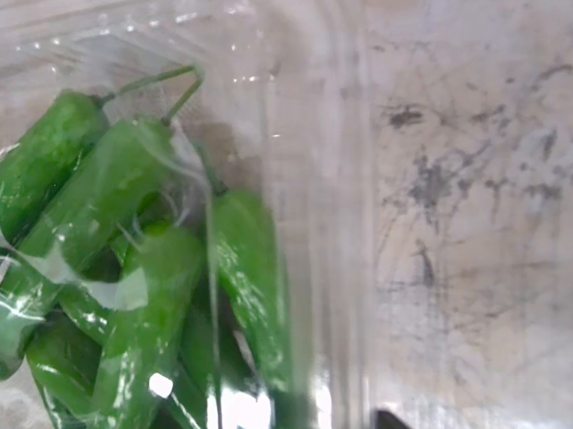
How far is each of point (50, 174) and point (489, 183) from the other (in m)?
0.11

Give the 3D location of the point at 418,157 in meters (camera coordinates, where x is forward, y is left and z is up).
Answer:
(0.137, -0.032, 0.015)

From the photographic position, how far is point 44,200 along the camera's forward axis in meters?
0.11

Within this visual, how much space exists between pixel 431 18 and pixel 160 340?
0.333 feet

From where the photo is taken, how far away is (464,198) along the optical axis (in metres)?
0.14

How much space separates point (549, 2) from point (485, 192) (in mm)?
43

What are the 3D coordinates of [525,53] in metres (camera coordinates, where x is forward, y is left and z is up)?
(0.129, -0.053, 0.036)

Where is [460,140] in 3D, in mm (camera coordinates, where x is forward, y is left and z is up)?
(135, -41, 18)

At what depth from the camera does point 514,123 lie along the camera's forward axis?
0.433 ft

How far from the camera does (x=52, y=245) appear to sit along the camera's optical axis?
0.362 feet

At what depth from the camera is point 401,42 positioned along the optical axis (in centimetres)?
13.2

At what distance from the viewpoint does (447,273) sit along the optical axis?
14.2 centimetres

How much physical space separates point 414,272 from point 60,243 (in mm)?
96

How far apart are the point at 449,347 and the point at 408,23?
0.266 ft

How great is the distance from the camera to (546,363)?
142 millimetres

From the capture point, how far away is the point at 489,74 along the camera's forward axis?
0.13m

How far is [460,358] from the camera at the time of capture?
146mm

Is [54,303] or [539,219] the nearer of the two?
[54,303]
